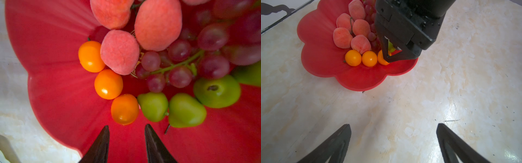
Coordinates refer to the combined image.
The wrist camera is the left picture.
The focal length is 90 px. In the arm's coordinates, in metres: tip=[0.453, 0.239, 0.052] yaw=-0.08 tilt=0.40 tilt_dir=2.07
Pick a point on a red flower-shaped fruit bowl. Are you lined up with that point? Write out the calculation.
Red flower-shaped fruit bowl: at (49, 67)
Spot straight below the gripper: (127, 127)
Gap right in the picture ≈ -0.082 m
Gap up in the picture ≈ 0.059 m
Picture right, in the arm's axes = (cos(yaw), sin(yaw)) = (cos(-0.08), sin(-0.08)) = (0.997, -0.080)
Picture up, in the arm's axes = (-sin(yaw), cos(yaw)) = (0.080, 0.997)
Move = gap right · picture right + gap up · picture up = -0.082 · (0.997, -0.080) + 0.059 · (0.080, 0.997) = (-0.077, 0.065) m
Goal = tip + move = (0.453, 0.239) + (-0.077, 0.065) = (0.376, 0.304) m
Distance to move = √((-0.077)² + 0.065²) = 0.101 m
Lined up (within 0.02 m)? 0.101 ≥ 0.02, so no
